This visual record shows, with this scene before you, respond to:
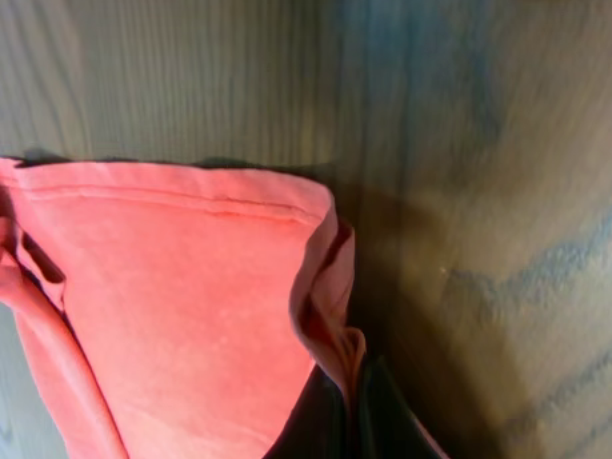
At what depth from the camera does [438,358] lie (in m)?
0.149

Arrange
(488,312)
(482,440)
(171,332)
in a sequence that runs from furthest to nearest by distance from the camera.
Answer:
(171,332)
(482,440)
(488,312)

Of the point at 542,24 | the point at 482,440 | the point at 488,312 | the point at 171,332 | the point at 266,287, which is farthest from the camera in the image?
the point at 171,332

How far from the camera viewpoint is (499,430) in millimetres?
146

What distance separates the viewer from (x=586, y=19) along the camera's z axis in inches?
3.53

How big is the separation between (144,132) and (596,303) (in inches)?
7.07

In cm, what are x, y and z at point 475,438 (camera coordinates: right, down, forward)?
(6.3, 7.7, 15.3)

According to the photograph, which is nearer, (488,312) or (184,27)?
(488,312)

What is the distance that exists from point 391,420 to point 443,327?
0.084 m

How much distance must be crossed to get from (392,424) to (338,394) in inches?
0.55

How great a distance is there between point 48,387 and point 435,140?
36.4 centimetres

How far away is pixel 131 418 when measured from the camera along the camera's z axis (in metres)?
0.321

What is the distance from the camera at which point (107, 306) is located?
0.268 meters

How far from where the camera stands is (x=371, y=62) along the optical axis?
0.122 metres

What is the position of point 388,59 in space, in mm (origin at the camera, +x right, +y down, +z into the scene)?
(23, -48, 119)

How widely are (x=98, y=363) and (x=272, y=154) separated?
23.5cm

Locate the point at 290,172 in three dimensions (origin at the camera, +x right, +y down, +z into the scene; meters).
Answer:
(-0.005, -0.020, 0.155)

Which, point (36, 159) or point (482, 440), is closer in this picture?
point (482, 440)

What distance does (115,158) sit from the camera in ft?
0.694

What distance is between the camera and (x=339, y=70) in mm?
129

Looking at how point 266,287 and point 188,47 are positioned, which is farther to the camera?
point 266,287

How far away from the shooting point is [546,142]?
10.4 cm
